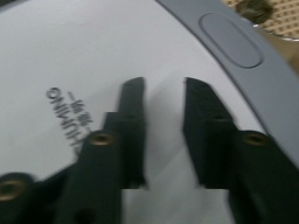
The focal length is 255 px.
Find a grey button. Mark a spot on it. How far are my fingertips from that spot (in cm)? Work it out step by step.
Where the fingertips would meet: at (162, 100), depth ≈ 11.4 cm
Grey button: at (231, 41), depth ≈ 13.0 cm
Ahead = object depth - fingertip depth = 13.0 - 11.4 = 1.6 cm
Right of the fingertips ≈ 3.7 cm
Down from the fingertips ≈ -2.9 cm
Total distance = √(ahead² + right² + down²) = √(1.6² + 3.7² + (-2.9)²) = 5.0 cm
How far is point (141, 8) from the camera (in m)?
0.133
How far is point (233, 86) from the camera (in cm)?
10.9
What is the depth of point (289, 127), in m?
0.120
